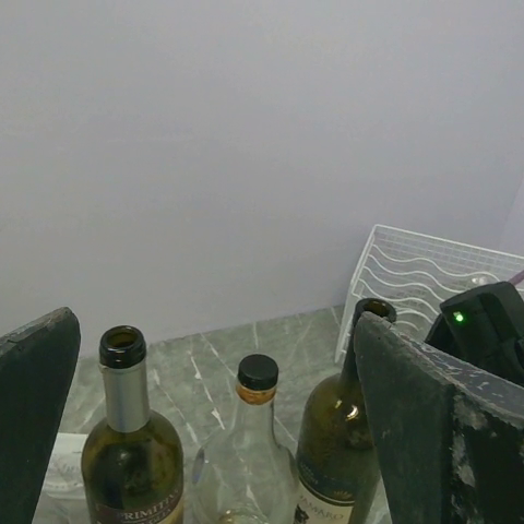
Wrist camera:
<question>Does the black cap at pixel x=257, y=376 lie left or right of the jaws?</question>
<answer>Right</answer>
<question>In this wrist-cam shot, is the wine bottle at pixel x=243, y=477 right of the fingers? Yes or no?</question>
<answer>Yes</answer>
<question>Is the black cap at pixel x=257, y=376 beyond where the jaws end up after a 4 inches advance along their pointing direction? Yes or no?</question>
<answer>No</answer>
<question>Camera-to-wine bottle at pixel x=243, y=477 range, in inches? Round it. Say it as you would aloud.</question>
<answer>Fourteen inches</answer>
